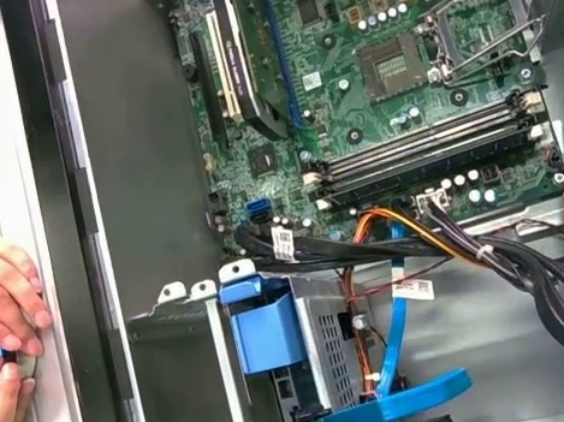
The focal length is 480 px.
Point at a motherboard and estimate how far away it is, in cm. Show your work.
Pixel: (345, 99)
Edges: (197, 124), (534, 67)
Size in the image = sqrt((534 - 197)^2 + (124 - 67)^2) = 342 px
Physical size ≈ 24.9 cm
Depth = focal length * physical size / size in the image = 480 * 24.9 / 342 = 34.9 cm
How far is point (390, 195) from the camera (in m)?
0.33
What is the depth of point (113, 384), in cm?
20.6
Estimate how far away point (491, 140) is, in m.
0.28
